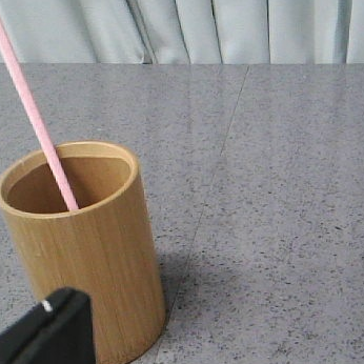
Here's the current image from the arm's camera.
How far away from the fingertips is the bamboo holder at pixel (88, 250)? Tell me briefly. My estimate: 19 cm.
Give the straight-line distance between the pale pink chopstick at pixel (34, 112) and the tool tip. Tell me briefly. 25 cm away.
